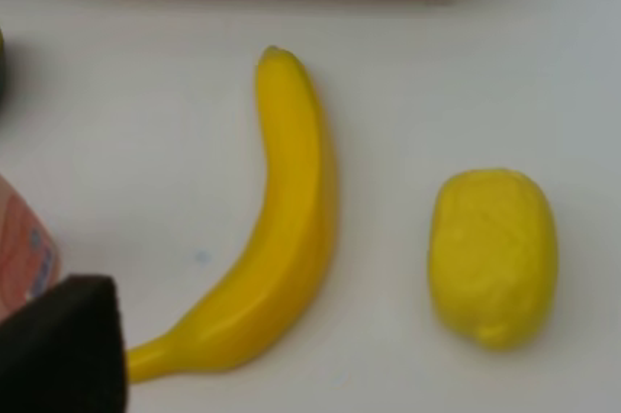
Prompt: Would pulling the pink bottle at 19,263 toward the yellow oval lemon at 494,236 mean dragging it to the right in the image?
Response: Yes.

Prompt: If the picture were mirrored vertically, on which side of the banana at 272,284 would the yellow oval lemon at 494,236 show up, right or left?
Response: Right.

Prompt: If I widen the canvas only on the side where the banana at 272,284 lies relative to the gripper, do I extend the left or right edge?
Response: Left.

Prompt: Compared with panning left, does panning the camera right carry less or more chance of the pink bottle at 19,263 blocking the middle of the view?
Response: Less.

